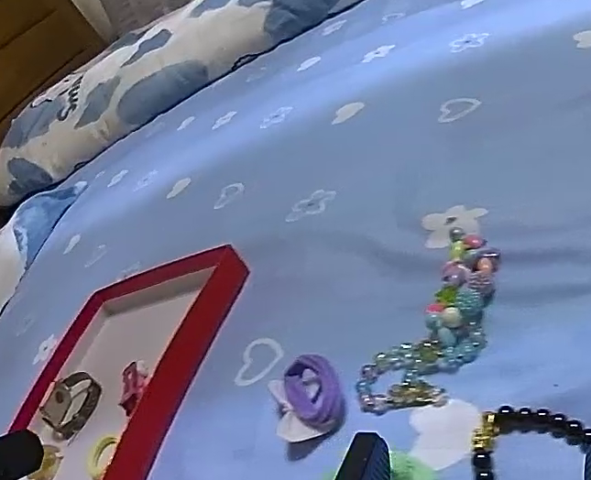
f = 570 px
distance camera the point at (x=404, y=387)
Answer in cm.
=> roughly 25.3 centimetres
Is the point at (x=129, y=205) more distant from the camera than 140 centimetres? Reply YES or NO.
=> NO
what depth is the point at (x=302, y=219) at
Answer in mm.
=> roughly 442 millimetres
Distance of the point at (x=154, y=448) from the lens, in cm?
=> roughly 33.0 centimetres
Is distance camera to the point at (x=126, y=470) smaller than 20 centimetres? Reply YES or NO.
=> NO
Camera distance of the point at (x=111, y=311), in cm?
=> roughly 54.9 centimetres
